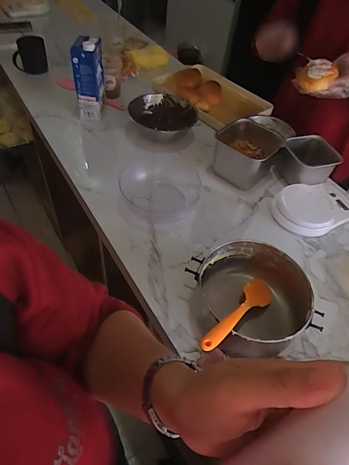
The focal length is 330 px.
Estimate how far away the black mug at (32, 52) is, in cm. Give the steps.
Edges: (30, 35), (30, 75)
True span ≈ 14.3 cm
Apparent span = 75 - 35 = 40 px
Distance = focal length × true span / apparent span = 330 × 14.3 / 40 = 118.0 cm
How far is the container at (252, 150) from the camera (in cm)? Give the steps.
Edges: (258, 123), (226, 181)
True span ≈ 16.8 cm
Apparent span = √((258 - 226)² + (181 - 123)²) = 66 px
Distance = focal length × true span / apparent span = 330 × 16.8 / 66 = 84.0 cm
